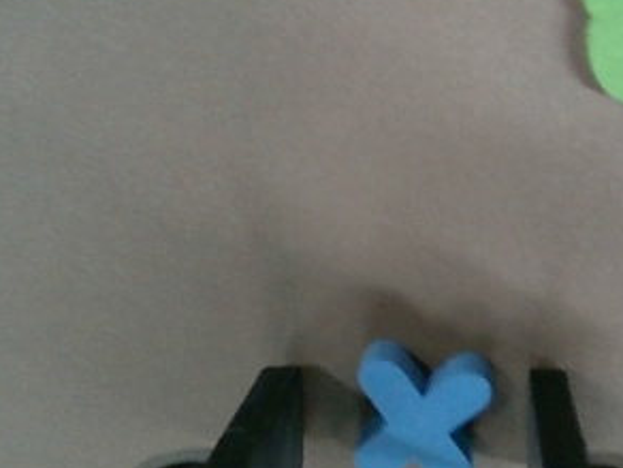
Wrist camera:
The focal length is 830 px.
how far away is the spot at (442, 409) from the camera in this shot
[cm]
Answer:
15.1 cm
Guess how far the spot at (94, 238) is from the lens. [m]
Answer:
0.164 m
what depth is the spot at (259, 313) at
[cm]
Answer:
16.2 cm
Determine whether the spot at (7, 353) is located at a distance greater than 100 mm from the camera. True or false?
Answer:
true
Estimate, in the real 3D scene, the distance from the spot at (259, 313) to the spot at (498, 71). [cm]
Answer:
6.3 cm
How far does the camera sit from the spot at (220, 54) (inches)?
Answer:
5.9 in
